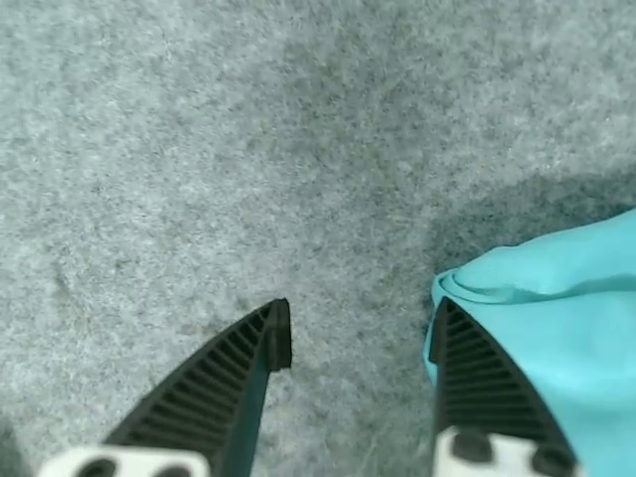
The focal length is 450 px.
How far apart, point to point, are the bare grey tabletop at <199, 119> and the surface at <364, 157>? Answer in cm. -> Best guess: 7.3 centimeters.
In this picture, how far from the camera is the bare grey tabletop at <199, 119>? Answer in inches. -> About 7.6 inches from the camera.
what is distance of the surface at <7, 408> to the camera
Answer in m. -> Around 0.210 meters.
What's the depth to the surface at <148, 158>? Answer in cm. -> Estimated at 19.5 centimeters.
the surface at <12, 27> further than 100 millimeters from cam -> yep
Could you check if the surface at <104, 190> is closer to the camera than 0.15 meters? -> nope
